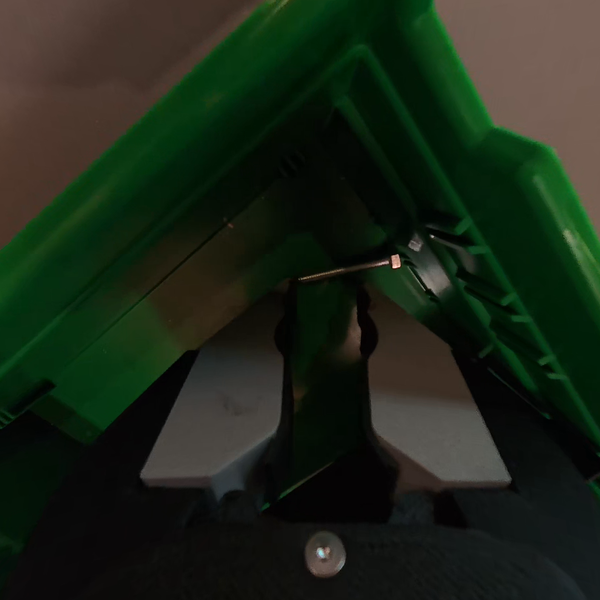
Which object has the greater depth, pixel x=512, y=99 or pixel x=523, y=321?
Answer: pixel x=512, y=99
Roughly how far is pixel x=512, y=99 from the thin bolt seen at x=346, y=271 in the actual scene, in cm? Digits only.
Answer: 9.5
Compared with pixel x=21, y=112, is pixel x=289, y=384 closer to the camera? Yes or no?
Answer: yes
